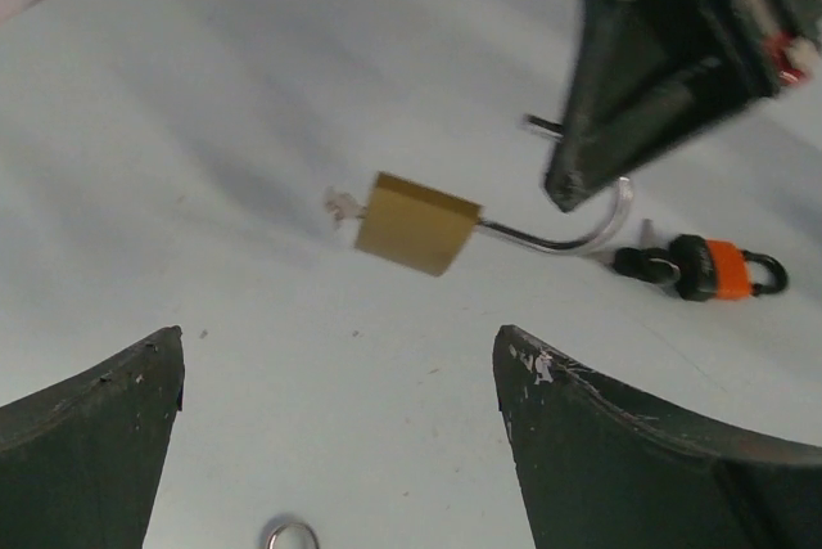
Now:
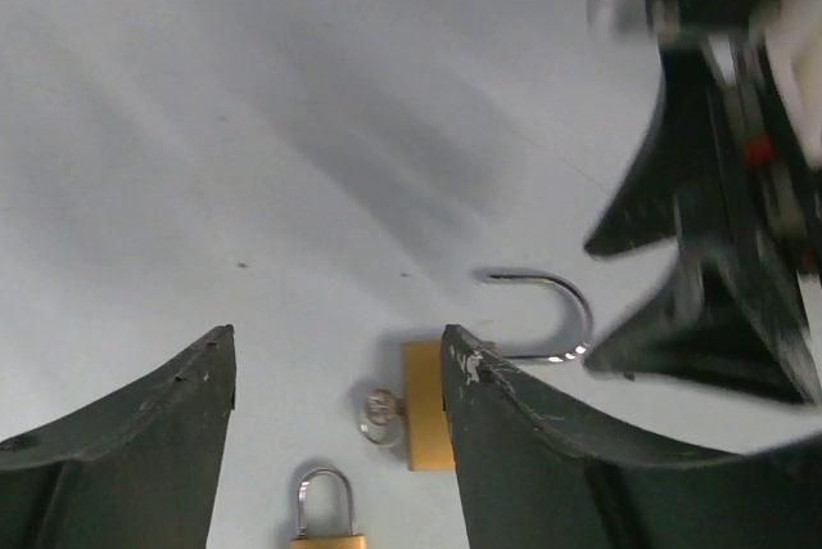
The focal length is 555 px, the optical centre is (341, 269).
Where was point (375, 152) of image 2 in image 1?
[326, 222]
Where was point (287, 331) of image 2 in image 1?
[250, 391]
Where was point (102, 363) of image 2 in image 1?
hidden
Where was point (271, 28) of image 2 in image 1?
[227, 115]
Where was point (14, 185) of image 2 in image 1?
out of view
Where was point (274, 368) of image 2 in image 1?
[239, 428]
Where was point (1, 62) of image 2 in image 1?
out of view
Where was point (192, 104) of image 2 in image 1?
[154, 184]
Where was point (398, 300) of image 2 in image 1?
[354, 356]
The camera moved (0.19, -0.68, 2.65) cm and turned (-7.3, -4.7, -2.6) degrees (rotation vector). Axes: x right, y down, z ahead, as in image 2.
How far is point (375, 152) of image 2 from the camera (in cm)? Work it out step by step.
In image 1: (326, 222)
Lens distortion: small
Without the rotation = (326, 222) rotated by (7.3, 4.7, 2.6) degrees = (376, 150)
Parallax in y = 150 - 152 = -2 px, too small to triangulate
Depth by eye ≈ 35.6 cm
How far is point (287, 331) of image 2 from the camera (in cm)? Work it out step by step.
In image 1: (250, 391)
Lens distortion: small
Without the rotation = (250, 391) rotated by (7.3, 4.7, 2.6) degrees = (294, 315)
Parallax in y = 315 - 331 = -16 px
Pixels from centre = 315 - 269 = 46 px
Depth = (focal length · move down - pixels from centre · move ahead) / parallax = (555 · (-0.68) - 46 · 2.65) / (-16) = (-377.4 - 121.9) / (-16) = -499.3 / (-16) = 31.2 cm
